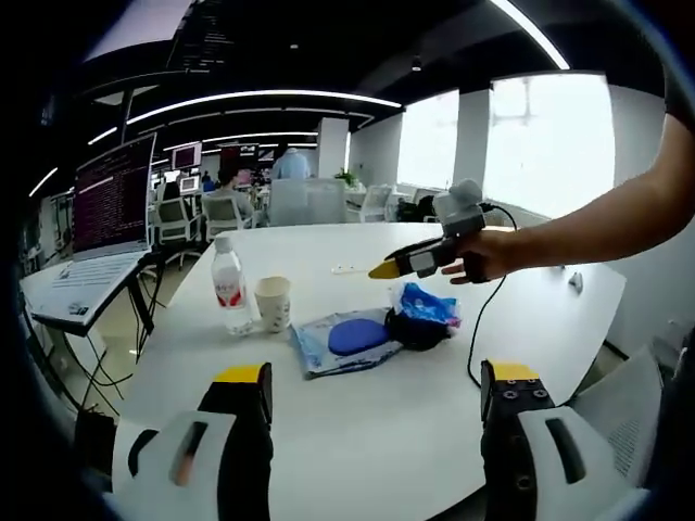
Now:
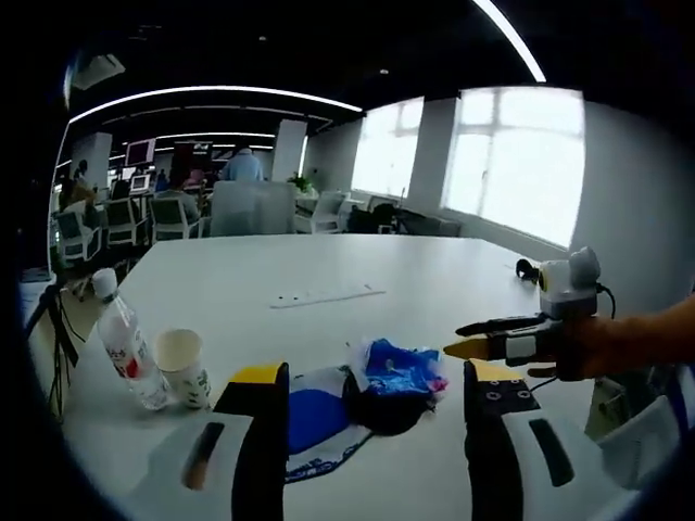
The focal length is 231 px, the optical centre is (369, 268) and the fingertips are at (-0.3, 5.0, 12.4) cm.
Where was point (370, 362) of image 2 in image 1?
[404, 296]
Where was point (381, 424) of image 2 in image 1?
[411, 341]
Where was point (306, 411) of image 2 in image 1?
[357, 331]
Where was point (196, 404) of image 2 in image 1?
[277, 328]
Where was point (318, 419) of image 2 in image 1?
[365, 336]
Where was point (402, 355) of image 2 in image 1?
[428, 298]
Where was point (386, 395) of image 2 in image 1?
[415, 319]
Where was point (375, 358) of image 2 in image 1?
[407, 295]
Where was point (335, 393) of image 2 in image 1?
[379, 321]
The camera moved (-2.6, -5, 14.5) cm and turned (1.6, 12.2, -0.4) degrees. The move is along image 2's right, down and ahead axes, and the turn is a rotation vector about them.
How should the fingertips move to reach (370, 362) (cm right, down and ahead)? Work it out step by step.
In image 1: (404, 296)
Lens distortion: too large to triangulate
Depth by eye: about 26.1 cm
Right of the camera: about 0.1 cm
Down from the camera: about 11.3 cm
Offset = (right, down, depth) - fingertips = (0.1, 11.3, 26.1) - (-0.3, 5.0, 12.4) = (0.4, 6.3, 13.7) cm
Is that point where the fingertips would close? no
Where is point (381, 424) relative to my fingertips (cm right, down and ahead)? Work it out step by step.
In image 1: (411, 341)
Lens distortion: too large to triangulate
Depth by eye: about 22.5 cm
Right of the camera: about 1.4 cm
Down from the camera: about 18.4 cm
Offset = (right, down, depth) - fingertips = (1.4, 18.4, 22.5) - (-0.3, 5.0, 12.4) = (1.7, 13.4, 10.1) cm
Is that point where the fingertips would close? no
